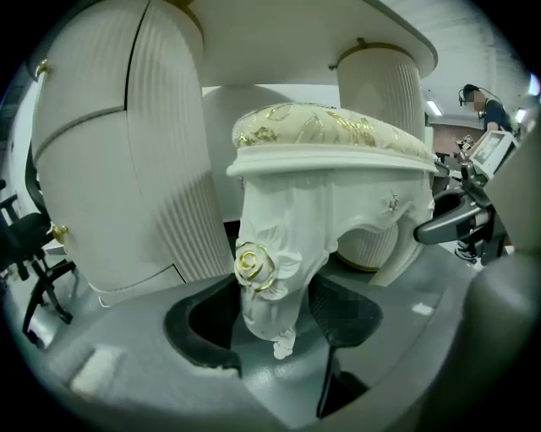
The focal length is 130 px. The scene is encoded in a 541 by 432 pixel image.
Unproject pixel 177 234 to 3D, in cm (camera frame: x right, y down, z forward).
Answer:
(-15.5, 3.2, 17.9)

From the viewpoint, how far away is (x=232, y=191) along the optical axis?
61.2cm

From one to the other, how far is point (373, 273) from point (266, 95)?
875 mm

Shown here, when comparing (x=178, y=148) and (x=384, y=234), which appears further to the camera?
(x=384, y=234)

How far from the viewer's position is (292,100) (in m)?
0.486

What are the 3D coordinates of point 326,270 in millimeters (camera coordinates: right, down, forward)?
(216, 225, 466)

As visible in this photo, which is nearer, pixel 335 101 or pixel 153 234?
pixel 153 234

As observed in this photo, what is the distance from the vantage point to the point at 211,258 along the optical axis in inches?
10.66

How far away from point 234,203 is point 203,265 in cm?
44.0

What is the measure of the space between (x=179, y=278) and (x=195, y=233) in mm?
89

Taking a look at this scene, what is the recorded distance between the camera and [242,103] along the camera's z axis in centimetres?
44.6

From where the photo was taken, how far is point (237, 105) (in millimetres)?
446

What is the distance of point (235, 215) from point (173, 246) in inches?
19.90

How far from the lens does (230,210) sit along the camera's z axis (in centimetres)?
65.4

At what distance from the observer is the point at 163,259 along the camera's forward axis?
15.7 centimetres

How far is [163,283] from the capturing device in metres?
0.158
